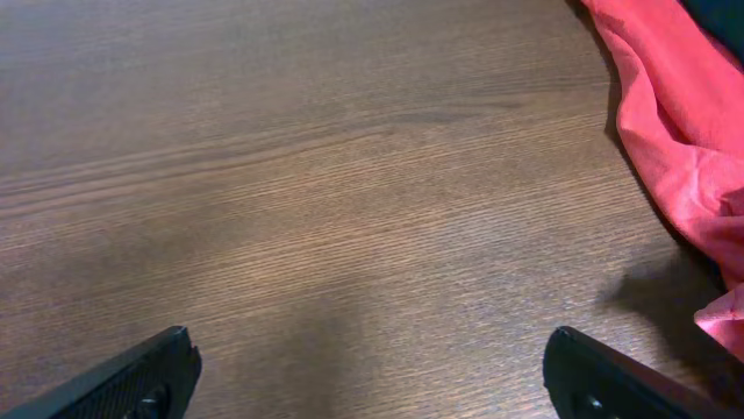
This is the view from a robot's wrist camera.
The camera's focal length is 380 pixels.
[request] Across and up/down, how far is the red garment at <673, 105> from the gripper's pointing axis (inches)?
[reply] 7.9 in right; 1.2 in up
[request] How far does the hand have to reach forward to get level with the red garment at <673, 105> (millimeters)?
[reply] 184 mm
